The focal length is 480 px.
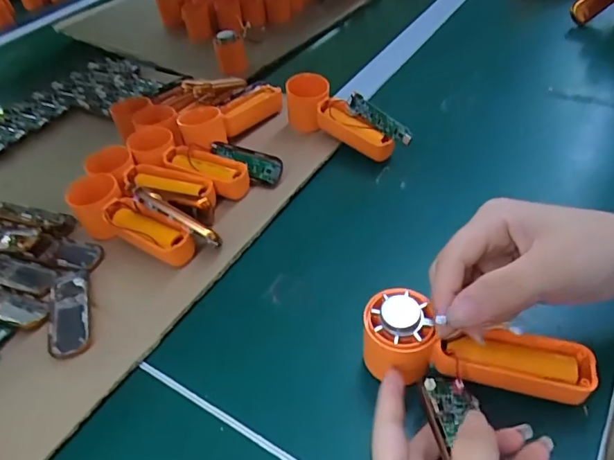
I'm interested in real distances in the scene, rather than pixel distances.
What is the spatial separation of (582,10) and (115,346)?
2.175 feet

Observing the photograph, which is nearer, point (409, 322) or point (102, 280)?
point (409, 322)

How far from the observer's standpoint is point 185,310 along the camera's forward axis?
1.194 feet

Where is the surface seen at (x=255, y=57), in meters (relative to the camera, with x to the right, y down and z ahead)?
(-0.071, -0.239, 0.665)

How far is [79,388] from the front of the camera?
0.321 meters

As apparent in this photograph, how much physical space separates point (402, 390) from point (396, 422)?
1.09 inches

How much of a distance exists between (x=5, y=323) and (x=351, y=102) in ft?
1.150

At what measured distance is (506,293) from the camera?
0.233m

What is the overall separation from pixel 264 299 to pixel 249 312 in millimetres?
15

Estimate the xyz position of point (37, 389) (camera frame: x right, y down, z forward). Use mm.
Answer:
(-182, 108, 325)

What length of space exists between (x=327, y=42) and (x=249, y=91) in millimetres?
229

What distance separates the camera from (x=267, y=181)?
452 millimetres

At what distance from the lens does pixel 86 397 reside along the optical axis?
31.7 centimetres

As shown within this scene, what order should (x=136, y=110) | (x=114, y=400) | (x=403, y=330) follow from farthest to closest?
(x=136, y=110)
(x=114, y=400)
(x=403, y=330)

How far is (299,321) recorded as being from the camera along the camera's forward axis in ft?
1.158

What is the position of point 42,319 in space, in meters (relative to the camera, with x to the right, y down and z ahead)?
(-0.200, 0.068, 0.364)

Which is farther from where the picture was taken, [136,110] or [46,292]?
[136,110]

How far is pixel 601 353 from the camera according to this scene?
32.0cm

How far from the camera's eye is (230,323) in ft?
1.151

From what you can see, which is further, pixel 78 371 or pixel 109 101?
pixel 109 101

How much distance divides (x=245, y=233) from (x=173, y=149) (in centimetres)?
12.4

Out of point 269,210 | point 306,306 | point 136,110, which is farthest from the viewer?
point 136,110

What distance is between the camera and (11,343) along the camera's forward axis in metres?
0.354
